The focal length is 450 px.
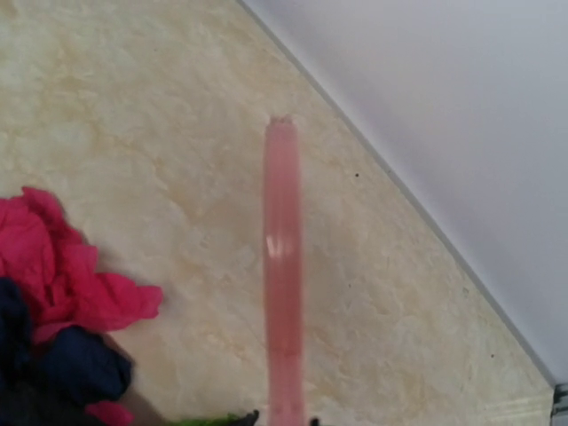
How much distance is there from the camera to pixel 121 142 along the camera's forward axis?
0.949 feet

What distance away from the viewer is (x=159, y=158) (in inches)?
11.90

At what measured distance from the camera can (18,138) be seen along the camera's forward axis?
0.25 meters

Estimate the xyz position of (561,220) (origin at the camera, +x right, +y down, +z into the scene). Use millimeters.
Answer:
(289, 7, 420)

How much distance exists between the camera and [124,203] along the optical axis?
0.27m

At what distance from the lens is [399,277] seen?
15.67 inches

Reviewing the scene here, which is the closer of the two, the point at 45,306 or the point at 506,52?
the point at 45,306

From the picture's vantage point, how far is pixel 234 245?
309 mm

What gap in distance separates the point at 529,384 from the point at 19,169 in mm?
537

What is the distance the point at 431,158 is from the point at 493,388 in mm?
245

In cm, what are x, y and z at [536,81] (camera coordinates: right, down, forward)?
(23.1, -11.9, 36.6)

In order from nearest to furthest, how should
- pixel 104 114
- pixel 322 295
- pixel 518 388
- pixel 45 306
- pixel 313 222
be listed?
pixel 45 306, pixel 104 114, pixel 322 295, pixel 313 222, pixel 518 388

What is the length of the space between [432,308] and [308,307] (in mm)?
153

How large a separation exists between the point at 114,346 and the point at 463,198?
1.246 feet

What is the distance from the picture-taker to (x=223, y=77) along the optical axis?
374mm

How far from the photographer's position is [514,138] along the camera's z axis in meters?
0.40

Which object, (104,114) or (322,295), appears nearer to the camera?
(104,114)
